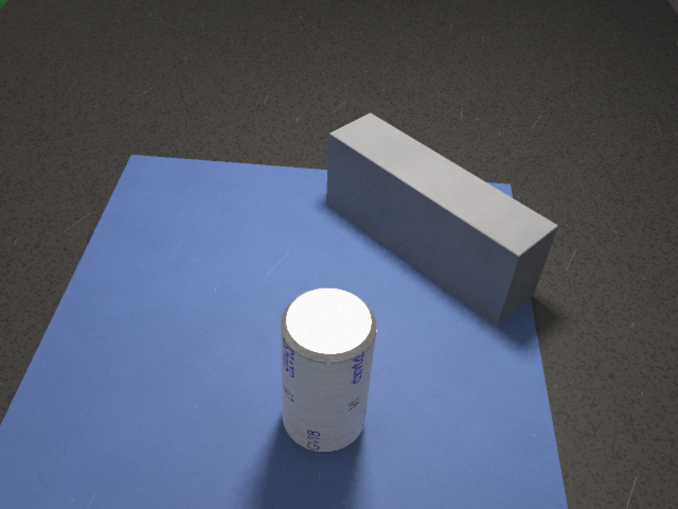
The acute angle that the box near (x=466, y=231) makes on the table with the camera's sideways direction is 47 deg.
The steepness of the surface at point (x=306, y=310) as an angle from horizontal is 0 deg.
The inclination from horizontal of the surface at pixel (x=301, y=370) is 90 deg.
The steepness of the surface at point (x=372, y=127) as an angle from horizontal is 0 deg.
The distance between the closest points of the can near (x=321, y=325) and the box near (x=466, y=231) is 15 centimetres.
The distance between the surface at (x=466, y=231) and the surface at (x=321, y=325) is 20 centimetres.
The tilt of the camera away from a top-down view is 46 deg.
